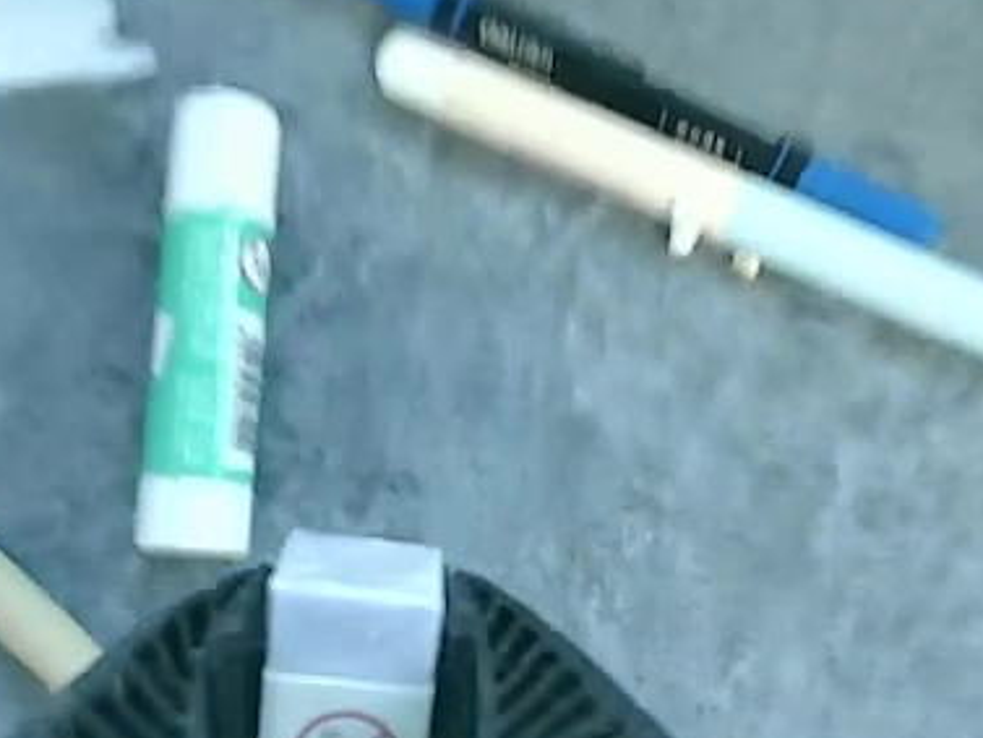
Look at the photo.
Work out how long the green glue stick near (x=202, y=314) is. Give it in cm.

around 8.3 centimeters

The green glue stick near (x=202, y=314) less wide than 3 centimeters?

Yep.

Looking at this photo, what's the depth of the blue pen near (x=593, y=69)? Give it in cm.

21.8 centimeters, roughly.

